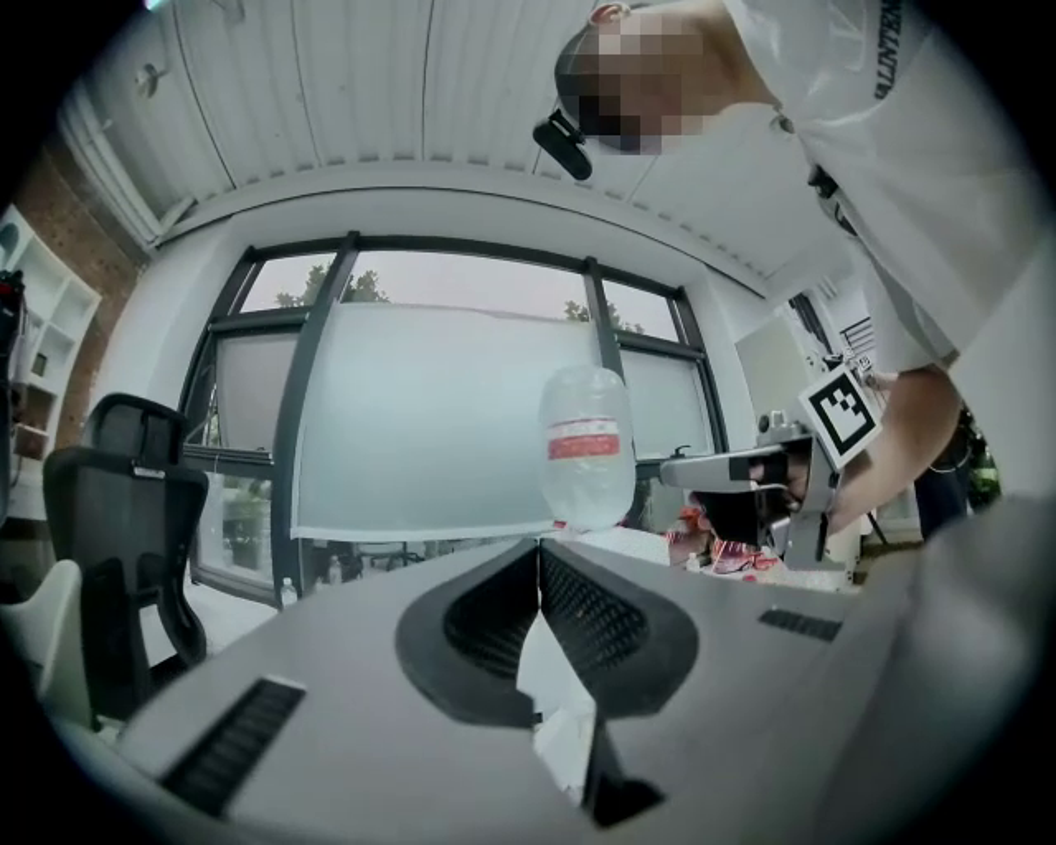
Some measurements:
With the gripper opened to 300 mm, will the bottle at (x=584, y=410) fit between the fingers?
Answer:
Yes.
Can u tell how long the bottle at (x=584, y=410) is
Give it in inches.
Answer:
Around 16.9 in long.
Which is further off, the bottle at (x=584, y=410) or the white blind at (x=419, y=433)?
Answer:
It's the white blind.
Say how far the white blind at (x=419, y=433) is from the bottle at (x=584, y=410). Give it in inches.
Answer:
Approximately 33.8 in.
